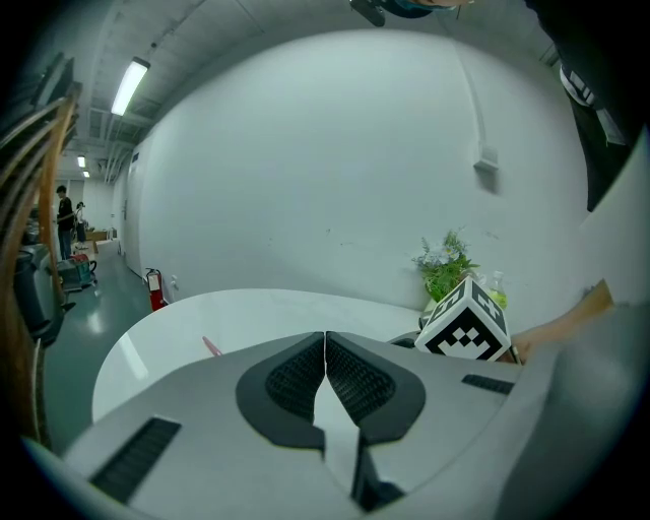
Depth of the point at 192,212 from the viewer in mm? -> 804 mm
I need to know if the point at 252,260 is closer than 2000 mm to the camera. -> yep
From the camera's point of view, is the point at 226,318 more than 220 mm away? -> yep
